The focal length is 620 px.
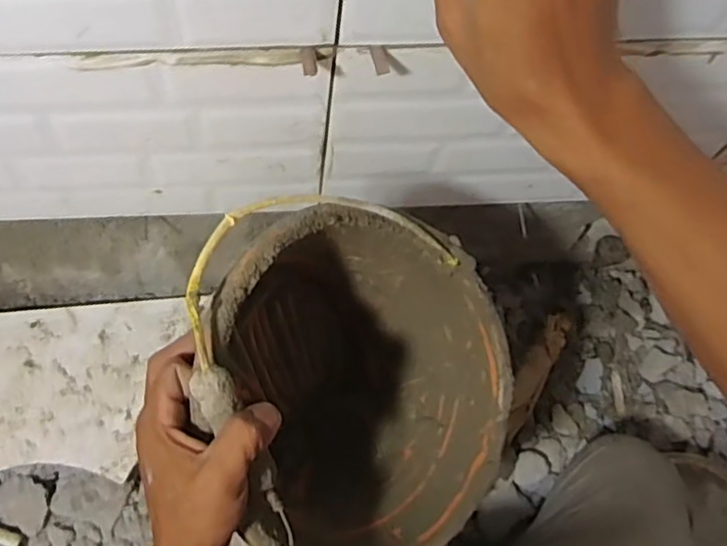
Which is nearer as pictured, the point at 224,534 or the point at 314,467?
the point at 224,534

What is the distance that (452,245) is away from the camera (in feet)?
1.661

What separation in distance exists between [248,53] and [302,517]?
379mm

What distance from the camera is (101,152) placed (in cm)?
54.9

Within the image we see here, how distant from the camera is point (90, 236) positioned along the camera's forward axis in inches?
28.58

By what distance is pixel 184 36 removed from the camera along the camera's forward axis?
42.9 centimetres

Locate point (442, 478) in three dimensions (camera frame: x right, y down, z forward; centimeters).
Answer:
(6.8, 17.7, 54.8)

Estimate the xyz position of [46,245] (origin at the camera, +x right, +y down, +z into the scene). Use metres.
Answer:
(-0.390, -0.034, 0.726)

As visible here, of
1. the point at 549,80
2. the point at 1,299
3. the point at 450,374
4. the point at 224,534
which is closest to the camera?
the point at 549,80

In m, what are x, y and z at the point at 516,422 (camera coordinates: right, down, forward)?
(0.208, 0.205, 0.876)

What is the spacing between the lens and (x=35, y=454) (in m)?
0.787

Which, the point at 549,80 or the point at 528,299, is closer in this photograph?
the point at 549,80

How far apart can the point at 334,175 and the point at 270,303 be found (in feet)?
0.484

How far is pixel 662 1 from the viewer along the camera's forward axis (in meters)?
0.454

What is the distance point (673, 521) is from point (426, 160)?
0.496m

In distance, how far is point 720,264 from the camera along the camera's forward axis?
312 mm

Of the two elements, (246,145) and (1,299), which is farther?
(1,299)

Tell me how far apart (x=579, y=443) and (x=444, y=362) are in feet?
1.391

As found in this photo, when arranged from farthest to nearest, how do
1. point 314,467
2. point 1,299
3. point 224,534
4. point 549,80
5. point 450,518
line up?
point 1,299
point 314,467
point 450,518
point 224,534
point 549,80

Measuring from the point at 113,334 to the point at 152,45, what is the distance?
1.683ft

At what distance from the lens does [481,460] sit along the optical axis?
533 millimetres

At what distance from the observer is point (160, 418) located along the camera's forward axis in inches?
14.92

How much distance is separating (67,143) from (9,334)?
43.0 centimetres
